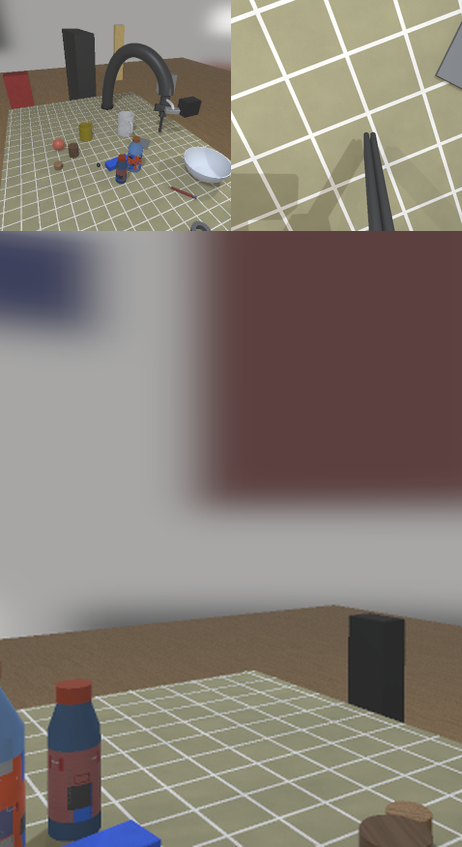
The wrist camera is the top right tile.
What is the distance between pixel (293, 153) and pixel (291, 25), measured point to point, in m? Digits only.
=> 0.105
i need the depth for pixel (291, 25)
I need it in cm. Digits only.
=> 14.8
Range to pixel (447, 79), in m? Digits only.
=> 0.160
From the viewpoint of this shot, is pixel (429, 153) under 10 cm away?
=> Nope
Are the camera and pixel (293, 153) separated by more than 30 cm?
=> Nope
